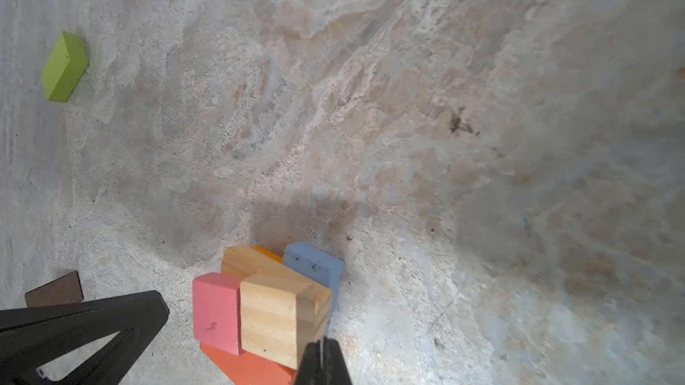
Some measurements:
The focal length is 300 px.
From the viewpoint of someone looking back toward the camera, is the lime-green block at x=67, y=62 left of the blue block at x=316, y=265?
no
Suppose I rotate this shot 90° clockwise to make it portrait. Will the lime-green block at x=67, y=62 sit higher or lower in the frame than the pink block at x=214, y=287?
higher
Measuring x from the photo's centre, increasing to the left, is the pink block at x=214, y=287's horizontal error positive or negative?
positive
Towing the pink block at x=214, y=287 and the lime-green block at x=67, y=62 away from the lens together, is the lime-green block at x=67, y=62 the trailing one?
no
